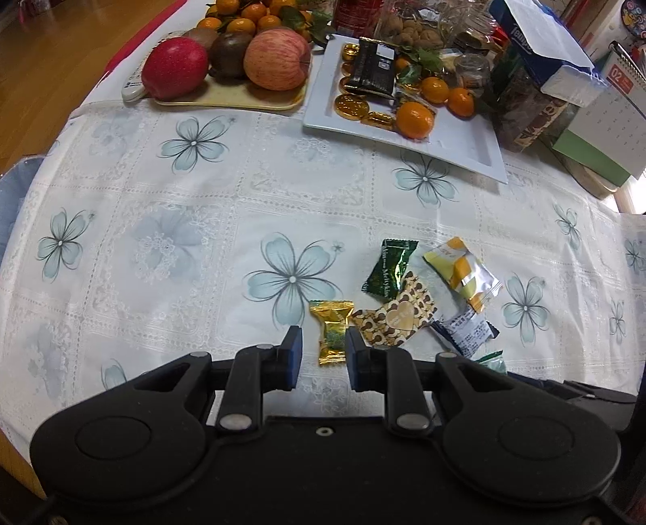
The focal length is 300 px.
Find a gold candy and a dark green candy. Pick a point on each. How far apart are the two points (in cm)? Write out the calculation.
Gold candy: at (331, 329), depth: about 22.5 cm
Dark green candy: at (389, 266), depth: about 24.6 cm
Difference across the image: about 6.8 cm
Depth difference = 24.6 - 22.5 = 2.1 cm
Total distance = sqrt(difference across the image^2 + depth difference^2) = sqrt(6.8^2 + 2.1^2) = 7.1 cm
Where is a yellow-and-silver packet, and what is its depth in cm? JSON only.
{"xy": [464, 272], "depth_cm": 25.4}
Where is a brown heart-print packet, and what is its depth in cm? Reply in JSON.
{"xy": [398, 317], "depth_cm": 23.1}
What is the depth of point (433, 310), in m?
0.249
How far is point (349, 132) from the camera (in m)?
0.287
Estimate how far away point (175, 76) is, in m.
0.252
